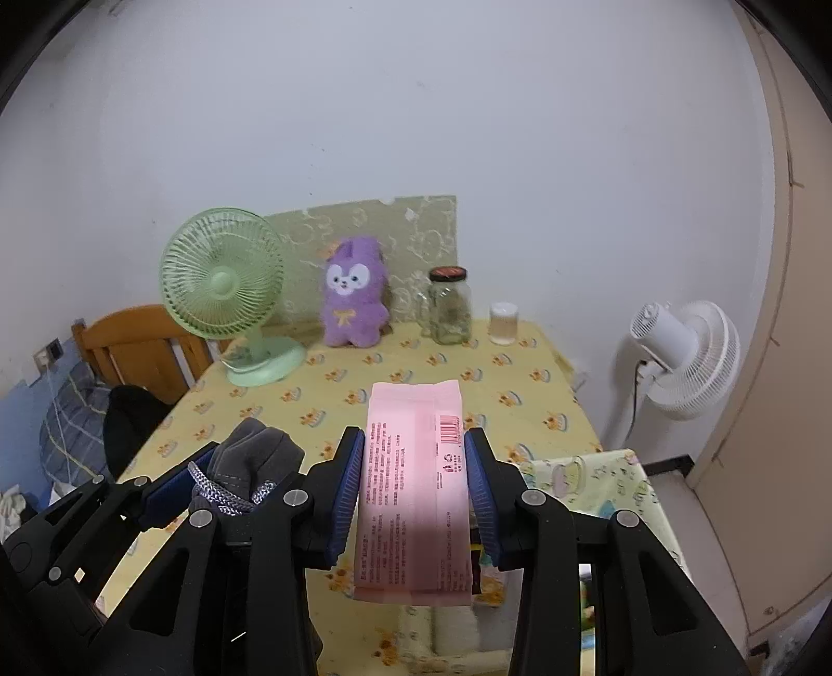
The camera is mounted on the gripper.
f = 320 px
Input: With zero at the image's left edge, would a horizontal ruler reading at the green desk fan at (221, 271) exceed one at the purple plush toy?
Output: no
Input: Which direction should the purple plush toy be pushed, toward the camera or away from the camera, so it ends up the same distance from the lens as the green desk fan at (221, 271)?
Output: toward the camera
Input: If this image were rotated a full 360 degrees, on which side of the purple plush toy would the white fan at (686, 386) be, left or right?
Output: right
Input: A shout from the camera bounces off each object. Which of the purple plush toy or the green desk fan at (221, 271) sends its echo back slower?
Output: the purple plush toy
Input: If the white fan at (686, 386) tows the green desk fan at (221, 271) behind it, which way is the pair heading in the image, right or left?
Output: right
